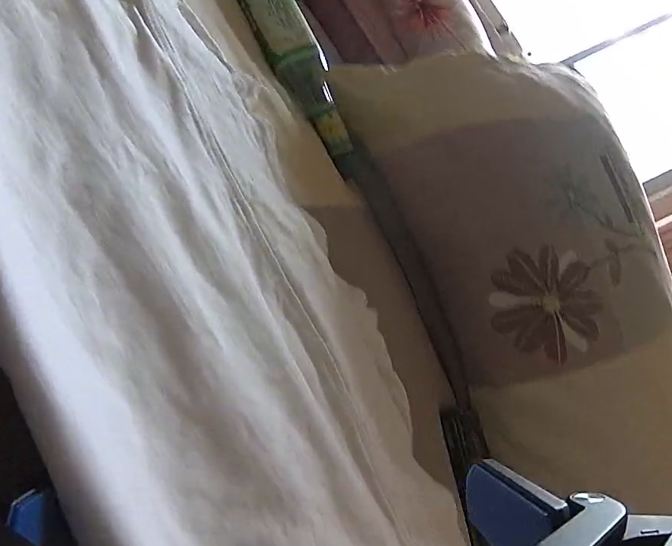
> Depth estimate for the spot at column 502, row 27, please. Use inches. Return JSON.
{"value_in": 92.7}
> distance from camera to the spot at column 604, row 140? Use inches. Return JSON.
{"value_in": 22.1}
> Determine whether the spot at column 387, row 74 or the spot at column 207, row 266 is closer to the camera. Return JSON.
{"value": "spot at column 207, row 266"}
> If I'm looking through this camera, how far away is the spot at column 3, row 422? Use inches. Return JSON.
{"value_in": 4.9}
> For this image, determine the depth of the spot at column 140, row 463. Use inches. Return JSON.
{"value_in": 6.0}
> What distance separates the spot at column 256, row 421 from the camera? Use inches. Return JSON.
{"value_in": 8.2}
